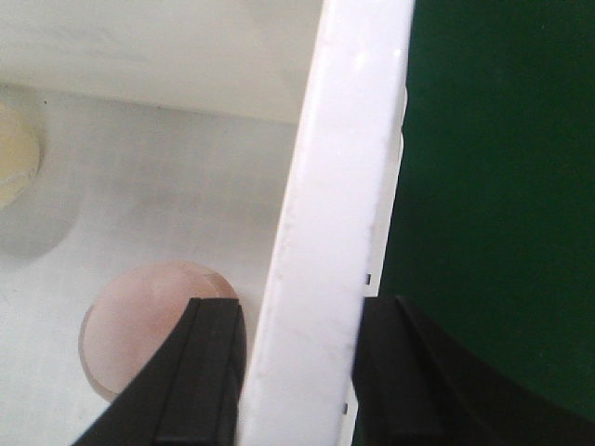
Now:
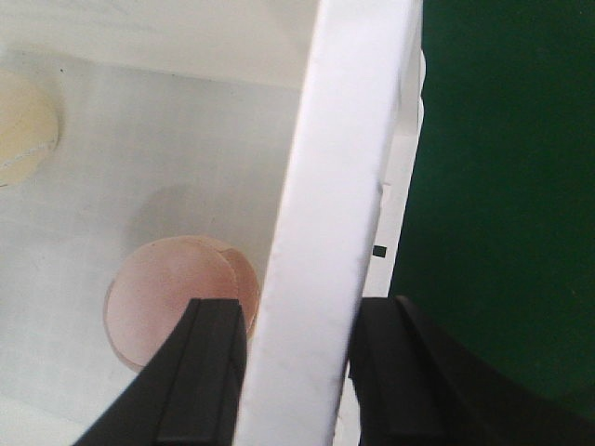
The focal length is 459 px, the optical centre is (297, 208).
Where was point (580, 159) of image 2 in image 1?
[516, 185]
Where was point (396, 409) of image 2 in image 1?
on the gripper
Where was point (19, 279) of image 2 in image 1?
out of view
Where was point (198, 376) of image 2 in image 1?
on the gripper
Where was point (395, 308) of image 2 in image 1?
on the gripper
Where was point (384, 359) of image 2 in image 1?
on the gripper
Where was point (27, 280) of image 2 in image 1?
out of view
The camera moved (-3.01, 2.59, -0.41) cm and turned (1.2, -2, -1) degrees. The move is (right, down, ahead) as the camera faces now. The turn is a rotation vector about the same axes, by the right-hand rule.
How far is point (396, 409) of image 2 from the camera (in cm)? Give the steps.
Same point in image 1: it moves with the camera, so can't triangulate
Estimated depth ≈ 7.6 cm
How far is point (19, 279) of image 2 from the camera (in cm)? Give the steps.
Same point in image 1: out of view, so can't triangulate
Estimated depth ≈ 35.5 cm
